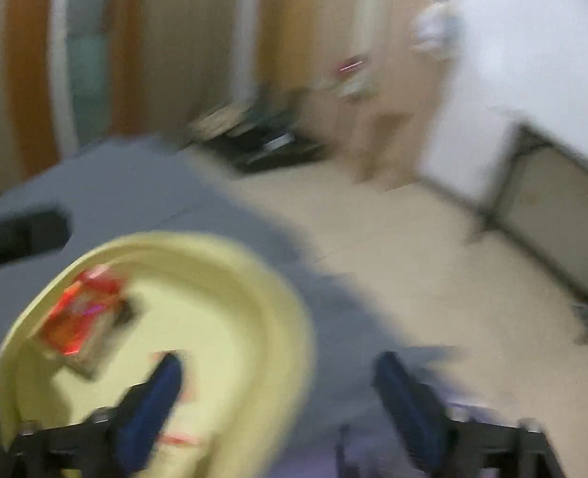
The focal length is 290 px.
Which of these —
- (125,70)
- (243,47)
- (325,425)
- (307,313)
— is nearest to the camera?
(325,425)

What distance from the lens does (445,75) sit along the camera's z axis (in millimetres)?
1493

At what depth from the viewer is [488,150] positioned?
166.9cm

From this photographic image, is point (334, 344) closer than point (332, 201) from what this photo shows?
Yes

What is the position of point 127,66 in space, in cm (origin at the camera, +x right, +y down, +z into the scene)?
(-99.7, -110.9, 140.8)

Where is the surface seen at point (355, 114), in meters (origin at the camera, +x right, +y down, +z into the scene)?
(0.393, -0.799, 1.765)

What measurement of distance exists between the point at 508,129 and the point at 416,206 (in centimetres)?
87.9

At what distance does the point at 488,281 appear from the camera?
4.389 ft

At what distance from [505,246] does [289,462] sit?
6.499 feet

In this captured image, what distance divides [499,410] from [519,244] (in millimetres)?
1331

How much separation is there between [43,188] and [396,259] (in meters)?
1.390

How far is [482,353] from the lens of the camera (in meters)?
1.004

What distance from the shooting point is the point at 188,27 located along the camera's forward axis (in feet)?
4.897

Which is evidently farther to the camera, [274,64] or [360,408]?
[274,64]

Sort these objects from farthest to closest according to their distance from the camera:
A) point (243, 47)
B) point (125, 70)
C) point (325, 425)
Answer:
point (243, 47), point (125, 70), point (325, 425)

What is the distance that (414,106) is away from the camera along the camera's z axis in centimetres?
152.9

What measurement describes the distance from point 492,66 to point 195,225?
2043mm

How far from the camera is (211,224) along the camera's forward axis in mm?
492

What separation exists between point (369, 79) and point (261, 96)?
84.9cm

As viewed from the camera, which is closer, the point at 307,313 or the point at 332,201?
the point at 307,313

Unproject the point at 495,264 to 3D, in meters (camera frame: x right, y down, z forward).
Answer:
(1.187, 0.113, 1.458)

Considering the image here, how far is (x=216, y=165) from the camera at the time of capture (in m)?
1.924

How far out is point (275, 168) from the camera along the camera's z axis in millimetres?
1939
